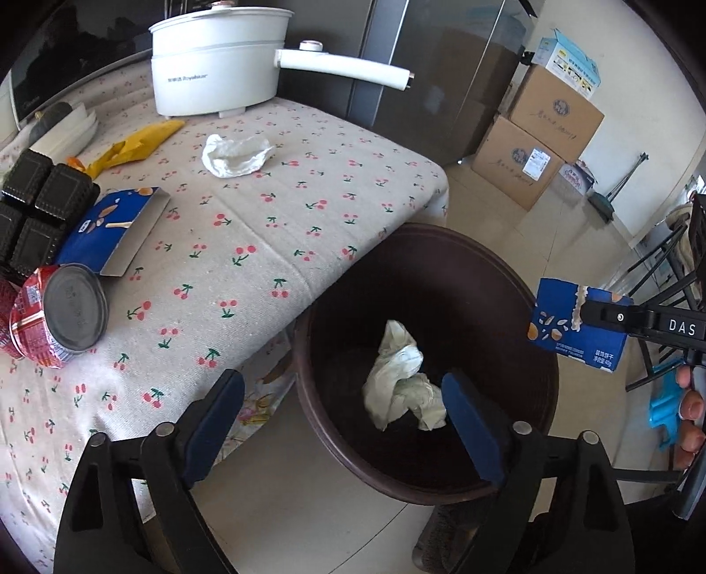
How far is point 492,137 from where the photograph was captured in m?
0.87

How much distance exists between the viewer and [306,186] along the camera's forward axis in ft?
0.74

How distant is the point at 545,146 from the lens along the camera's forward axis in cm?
73.2

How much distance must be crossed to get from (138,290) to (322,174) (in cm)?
19.0

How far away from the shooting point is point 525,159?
0.83m

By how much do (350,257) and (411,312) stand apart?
0.669 ft

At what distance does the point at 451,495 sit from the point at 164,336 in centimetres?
20.9

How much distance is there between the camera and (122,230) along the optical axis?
137 mm

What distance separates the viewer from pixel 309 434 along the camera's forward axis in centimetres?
40.6

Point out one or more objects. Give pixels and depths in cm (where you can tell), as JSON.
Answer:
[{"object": "red can", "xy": [53, 316]}, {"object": "blue packet", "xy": [113, 228]}, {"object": "white tissue", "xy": [236, 155], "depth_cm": 21.0}, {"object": "yellow wrapper", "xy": [137, 144], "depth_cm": 20.8}, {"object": "blue carton", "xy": [578, 327]}]

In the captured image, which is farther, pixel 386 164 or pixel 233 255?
pixel 386 164

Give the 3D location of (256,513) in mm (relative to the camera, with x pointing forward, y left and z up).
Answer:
(314, 142, -344)

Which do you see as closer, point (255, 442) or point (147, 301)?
point (147, 301)

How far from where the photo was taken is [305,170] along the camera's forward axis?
0.796 ft

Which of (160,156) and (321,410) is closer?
(321,410)

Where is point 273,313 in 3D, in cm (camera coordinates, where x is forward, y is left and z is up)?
(15.4, 4.2, -0.9)

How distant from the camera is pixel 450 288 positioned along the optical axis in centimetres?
31.6

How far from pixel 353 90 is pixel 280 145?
294 mm
